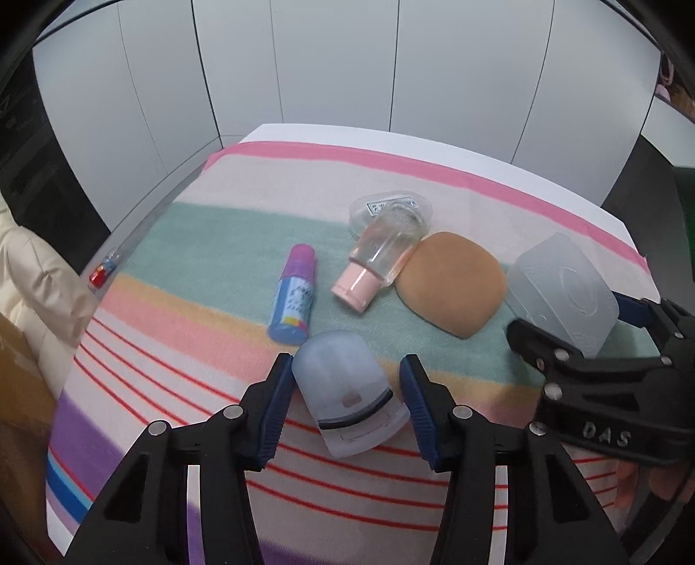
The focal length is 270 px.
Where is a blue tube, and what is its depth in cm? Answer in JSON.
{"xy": [293, 300], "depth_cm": 12.6}
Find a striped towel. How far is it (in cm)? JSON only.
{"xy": [183, 348], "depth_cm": 12.8}
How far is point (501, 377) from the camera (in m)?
0.120
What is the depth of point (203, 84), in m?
0.831
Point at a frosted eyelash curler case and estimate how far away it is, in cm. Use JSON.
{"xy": [348, 391], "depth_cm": 10.1}
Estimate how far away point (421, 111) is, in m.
0.737
